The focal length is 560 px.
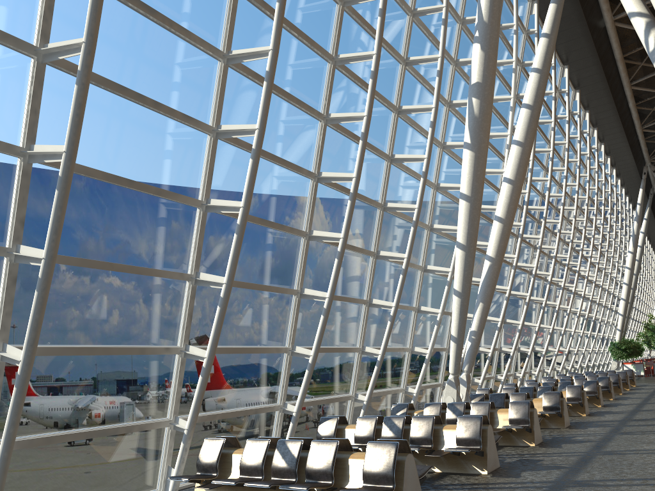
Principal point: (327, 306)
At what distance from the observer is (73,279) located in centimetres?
701

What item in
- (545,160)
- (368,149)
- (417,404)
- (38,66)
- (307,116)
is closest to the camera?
(38,66)

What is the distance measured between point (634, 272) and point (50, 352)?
45186 mm

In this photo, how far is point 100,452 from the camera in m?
7.69

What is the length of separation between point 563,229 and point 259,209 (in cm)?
2312

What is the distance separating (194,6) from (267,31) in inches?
62.3

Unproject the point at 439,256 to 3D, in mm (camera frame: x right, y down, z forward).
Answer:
(3206, -1456, 16200)

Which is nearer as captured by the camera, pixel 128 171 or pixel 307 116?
pixel 128 171

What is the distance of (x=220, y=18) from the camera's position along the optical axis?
27.4ft

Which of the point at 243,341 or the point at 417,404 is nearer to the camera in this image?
the point at 243,341

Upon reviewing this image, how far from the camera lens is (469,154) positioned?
12.9m

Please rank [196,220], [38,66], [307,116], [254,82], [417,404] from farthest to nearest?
[417,404] → [307,116] → [254,82] → [196,220] → [38,66]

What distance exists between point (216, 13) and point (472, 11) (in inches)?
400

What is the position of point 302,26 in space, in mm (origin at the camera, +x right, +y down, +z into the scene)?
(-444, -4923, 9905)

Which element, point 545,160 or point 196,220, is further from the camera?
point 545,160

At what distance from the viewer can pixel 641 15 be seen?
14.7 m

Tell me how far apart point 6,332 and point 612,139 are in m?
34.7

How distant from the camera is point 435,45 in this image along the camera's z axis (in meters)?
14.2

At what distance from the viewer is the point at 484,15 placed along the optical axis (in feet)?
40.2

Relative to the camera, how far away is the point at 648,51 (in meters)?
14.4

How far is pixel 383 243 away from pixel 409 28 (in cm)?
490

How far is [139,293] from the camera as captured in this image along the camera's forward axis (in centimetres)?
784

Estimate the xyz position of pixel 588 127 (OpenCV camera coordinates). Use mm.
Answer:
(13116, -8997, 28307)
